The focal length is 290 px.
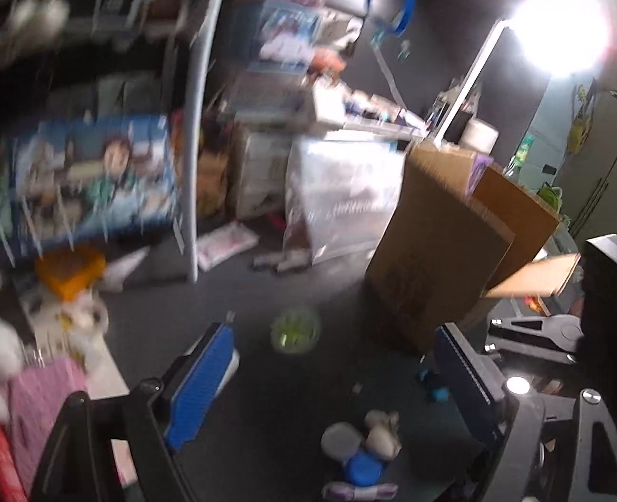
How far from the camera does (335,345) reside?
287 mm

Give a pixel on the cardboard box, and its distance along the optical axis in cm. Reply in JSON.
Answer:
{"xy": [439, 239], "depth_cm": 24.8}

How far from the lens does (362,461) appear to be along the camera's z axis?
18.7 cm

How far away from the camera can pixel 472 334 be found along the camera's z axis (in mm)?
330

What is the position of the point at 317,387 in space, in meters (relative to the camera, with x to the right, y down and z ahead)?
(0.007, 0.125, 0.248)

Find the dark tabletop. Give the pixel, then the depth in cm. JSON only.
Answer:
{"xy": [259, 410], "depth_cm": 22.0}

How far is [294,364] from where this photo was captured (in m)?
0.261

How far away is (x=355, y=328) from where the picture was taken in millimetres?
307

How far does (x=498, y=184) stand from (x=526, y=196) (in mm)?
47

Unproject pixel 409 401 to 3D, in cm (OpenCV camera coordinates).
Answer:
(9.8, 15.0, 24.9)

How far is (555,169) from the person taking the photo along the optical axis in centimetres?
133.5

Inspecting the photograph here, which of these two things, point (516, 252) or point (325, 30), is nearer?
point (516, 252)

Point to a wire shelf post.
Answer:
[192,163]

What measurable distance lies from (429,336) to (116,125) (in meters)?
0.384

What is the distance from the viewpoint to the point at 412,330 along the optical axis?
30.4 cm

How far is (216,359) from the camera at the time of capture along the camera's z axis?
10.0cm

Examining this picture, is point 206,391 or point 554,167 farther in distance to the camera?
point 554,167

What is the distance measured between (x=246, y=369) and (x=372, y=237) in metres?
0.260

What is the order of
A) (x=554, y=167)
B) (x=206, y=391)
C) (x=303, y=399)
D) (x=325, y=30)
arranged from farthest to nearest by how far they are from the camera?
(x=554, y=167) → (x=325, y=30) → (x=303, y=399) → (x=206, y=391)

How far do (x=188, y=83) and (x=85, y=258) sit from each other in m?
0.223
